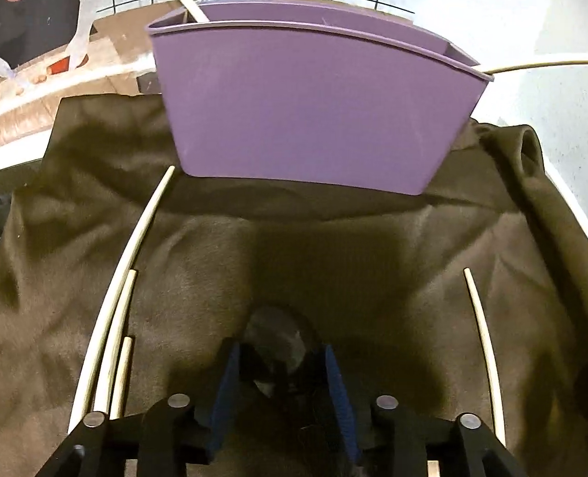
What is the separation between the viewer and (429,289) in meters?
0.146

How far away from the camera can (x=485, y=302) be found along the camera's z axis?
0.145m

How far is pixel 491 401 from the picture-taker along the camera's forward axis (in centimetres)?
10.9

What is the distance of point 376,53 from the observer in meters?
0.111

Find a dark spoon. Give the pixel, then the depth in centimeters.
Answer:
(274, 334), 12.0 centimeters

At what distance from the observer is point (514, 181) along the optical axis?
0.196 m

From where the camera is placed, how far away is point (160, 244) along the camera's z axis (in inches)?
5.59

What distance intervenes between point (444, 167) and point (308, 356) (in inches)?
7.36

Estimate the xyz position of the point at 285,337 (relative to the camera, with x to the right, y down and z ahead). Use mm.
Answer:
(-3, 43, 120)

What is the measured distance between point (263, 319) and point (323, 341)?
29 mm

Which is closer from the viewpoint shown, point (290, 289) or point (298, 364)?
point (298, 364)

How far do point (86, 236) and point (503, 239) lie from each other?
0.277 m

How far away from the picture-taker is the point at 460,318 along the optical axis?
0.137 m

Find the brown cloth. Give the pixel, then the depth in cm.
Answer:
(326, 255), 15.0 cm

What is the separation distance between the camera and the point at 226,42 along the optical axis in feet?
0.356

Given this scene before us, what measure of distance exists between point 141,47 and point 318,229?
0.831 ft

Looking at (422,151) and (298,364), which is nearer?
(298,364)

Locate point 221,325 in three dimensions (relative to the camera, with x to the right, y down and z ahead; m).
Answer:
(-0.032, 0.039, 0.123)
